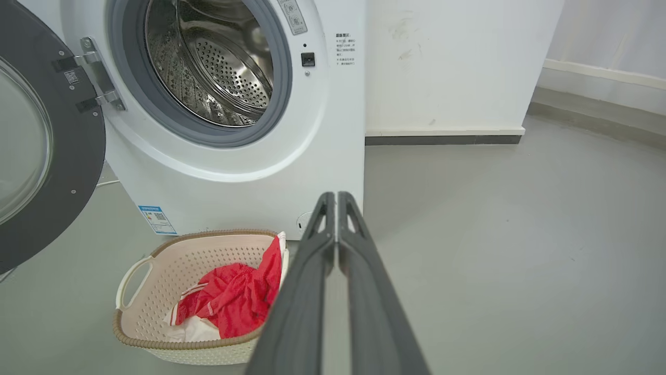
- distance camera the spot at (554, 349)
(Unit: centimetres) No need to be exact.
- Roughly 48 cm.
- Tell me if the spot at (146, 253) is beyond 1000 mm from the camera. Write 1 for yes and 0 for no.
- 0
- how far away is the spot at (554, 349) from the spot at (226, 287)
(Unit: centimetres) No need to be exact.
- About 69 cm apart.
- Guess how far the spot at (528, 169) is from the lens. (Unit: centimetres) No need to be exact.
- It's about 95 cm away.
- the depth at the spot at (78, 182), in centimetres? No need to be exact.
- 47 cm from the camera.
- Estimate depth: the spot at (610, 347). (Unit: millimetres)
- Around 473 mm.
